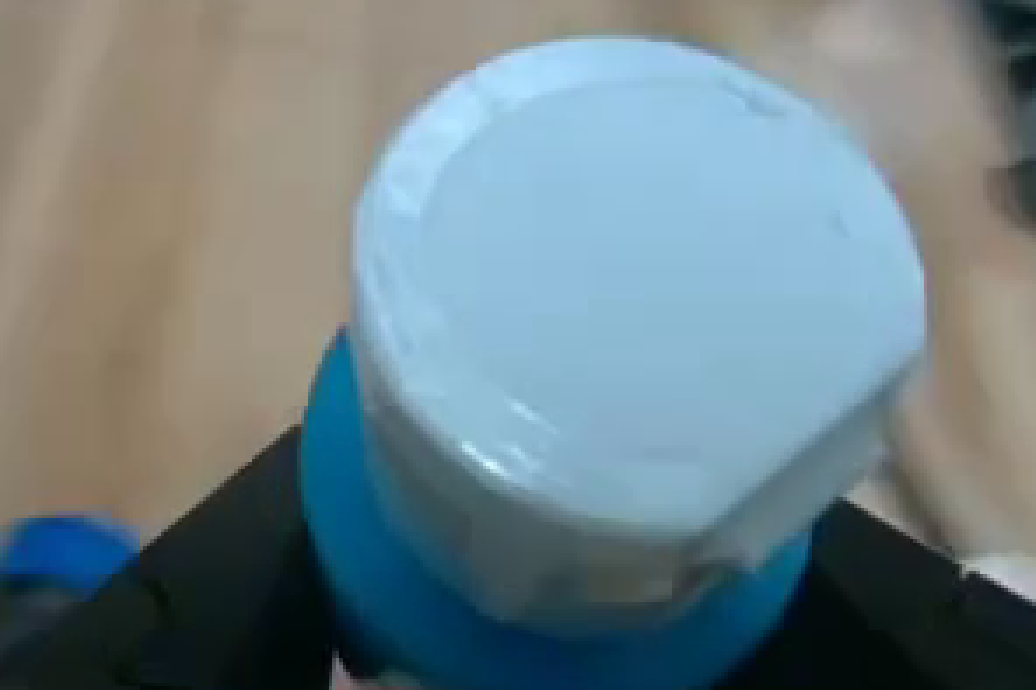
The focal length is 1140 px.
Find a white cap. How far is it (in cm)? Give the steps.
Position in the image: (642, 309)
Edges: (355, 332), (922, 332)
Span in the image = 922 - 355 = 567 px
Real span ≈ 2.5 cm
Distance = focal length * real span / span in the image = 1140 * 2.5 / 567 = 5.0 cm
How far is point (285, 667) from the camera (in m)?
0.07
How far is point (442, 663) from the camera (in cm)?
6.3
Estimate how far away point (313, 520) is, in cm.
7.8
